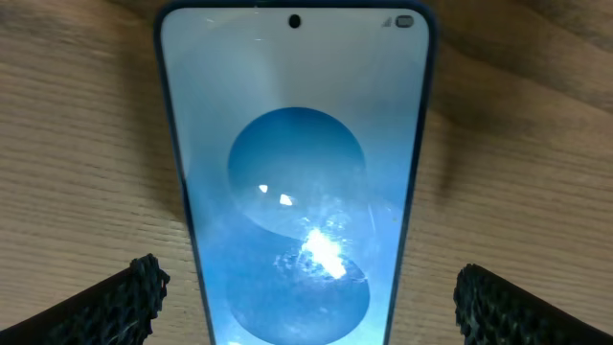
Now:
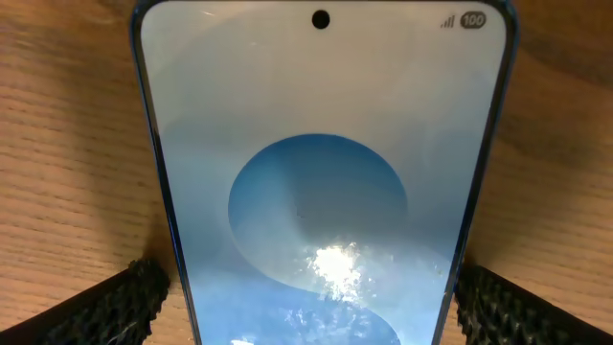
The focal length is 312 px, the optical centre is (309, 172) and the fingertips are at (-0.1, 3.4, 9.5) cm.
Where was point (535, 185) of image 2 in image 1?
[468, 149]
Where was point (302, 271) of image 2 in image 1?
[286, 221]
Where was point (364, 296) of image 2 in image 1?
[336, 241]
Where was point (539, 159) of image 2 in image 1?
[469, 129]
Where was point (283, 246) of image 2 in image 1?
[270, 200]
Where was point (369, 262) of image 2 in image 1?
[339, 212]
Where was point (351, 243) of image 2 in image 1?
[324, 196]
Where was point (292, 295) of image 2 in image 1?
[279, 242]
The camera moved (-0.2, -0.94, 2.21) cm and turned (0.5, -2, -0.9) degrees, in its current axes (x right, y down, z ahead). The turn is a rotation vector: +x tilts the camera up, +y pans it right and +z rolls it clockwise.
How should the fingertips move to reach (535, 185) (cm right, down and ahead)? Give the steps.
Same point in image 1: (468, 149)
Lens distortion: small
Corrected for the turn = (468, 149) rotated by (-0.5, 2, 0.9) degrees = (482, 154)
Disparity in x = 482 - 535 = -53 px
Pixels from centre = 482 - 309 = 173 px
Depth = (focal length × move right - pixels from centre × move ahead) / disparity = (312 × (-0.2) - 173 × 2.21) / (-53) = (-62.4 - 382.33) / (-53) = -444.73 / (-53) = 8.4 cm
Right of the camera = (x - centre x) × depth / focal length = (535 - 309) × 8.4 / 312 = 6.1 cm
Down from the camera = (y - centre y) × depth / focal length = (185 - 172) × 8.4 / 312 = 0.4 cm
Offset = (right, down, depth) - fingertips = (6.1, 0.4, 8.4) - (-0.1, 3.4, 9.5) = (6.2, -3.0, -1.1) cm
Is that point where the fingertips would close? no
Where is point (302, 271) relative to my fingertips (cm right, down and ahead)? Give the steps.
Same point in image 1: (286, 221)
Lens distortion: small
Corrected for the turn = (286, 221) rotated by (-0.5, 2, 0.9) degrees = (296, 223)
Disparity in y = 223 - 271 = -48 px
Pixels from centre = 223 - 172 = 51 px
Depth = (focal length × move down - pixels from centre × move ahead) / disparity = (312 × (-0.94) - 51 × 2.21) / (-48) = (-293.28 - 112.71) / (-48) = -405.99 / (-48) = 8.5 cm
Right of the camera = (x - centre x) × depth / focal length = (302 - 309) × 8.5 / 312 = -0.2 cm
Down from the camera = (y - centre y) × depth / focal length = (271 - 172) × 8.5 / 312 = 2.7 cm
Offset = (right, down, depth) - fingertips = (-0.2, 2.7, 8.5) - (-0.1, 3.4, 9.5) = (-0.1, -0.7, -1.0) cm
Is that point where the fingertips would close? maybe
